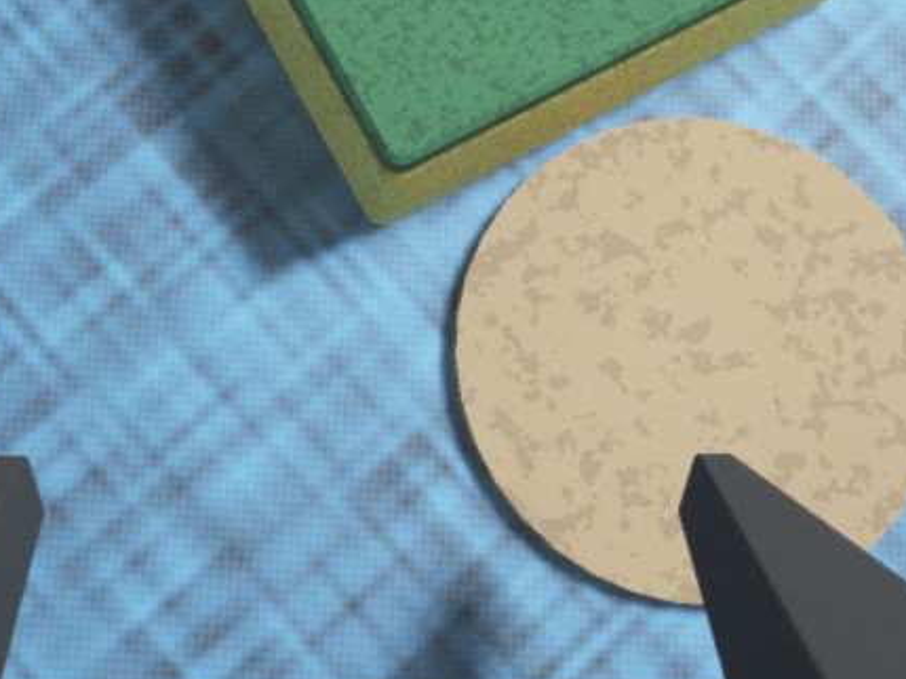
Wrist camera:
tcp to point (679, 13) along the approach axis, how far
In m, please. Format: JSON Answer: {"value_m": 0.056}
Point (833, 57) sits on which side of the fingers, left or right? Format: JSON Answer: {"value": "right"}
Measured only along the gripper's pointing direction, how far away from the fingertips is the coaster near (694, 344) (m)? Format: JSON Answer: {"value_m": 0.043}
